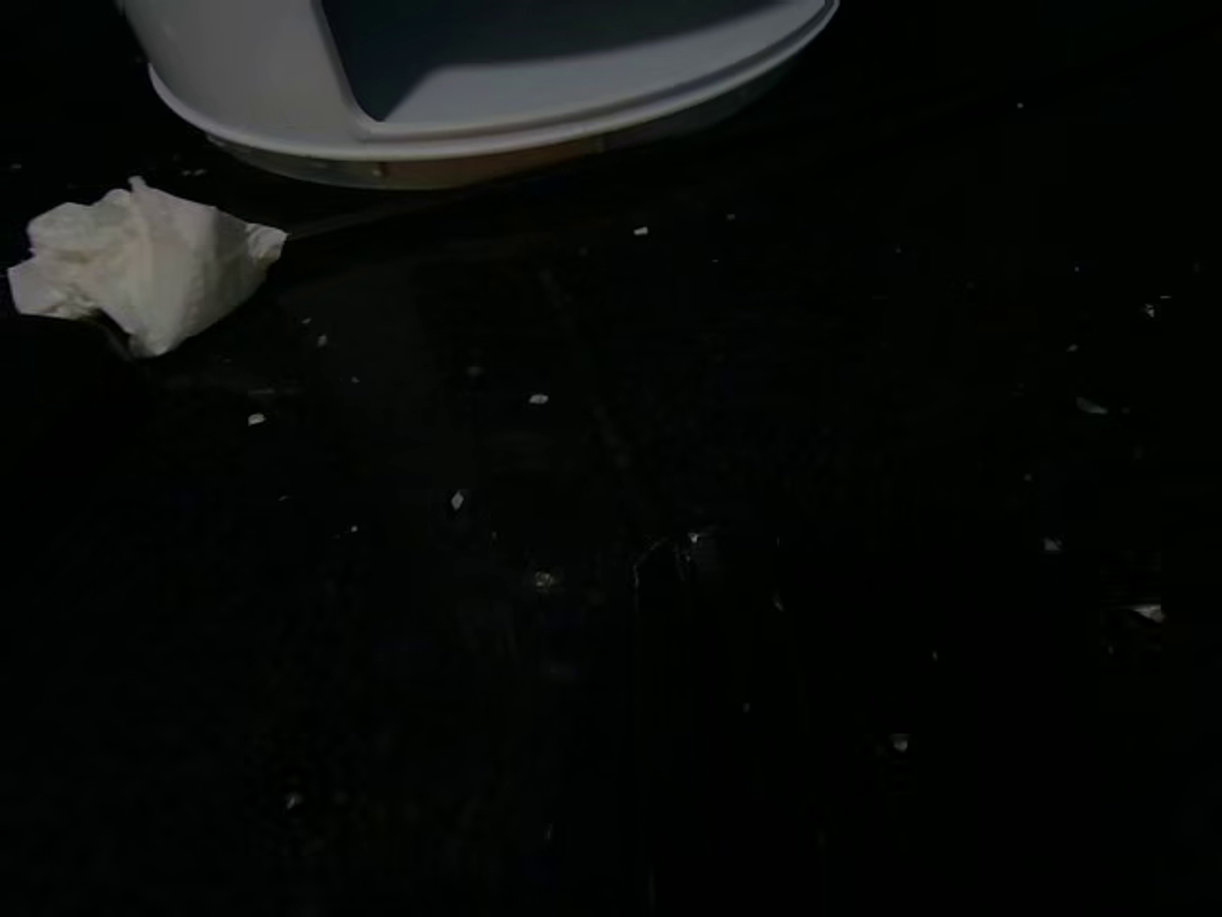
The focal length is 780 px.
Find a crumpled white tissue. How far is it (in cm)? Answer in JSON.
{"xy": [144, 268], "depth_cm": 21.5}
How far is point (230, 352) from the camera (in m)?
0.218
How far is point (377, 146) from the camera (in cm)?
25.5
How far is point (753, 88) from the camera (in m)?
0.275
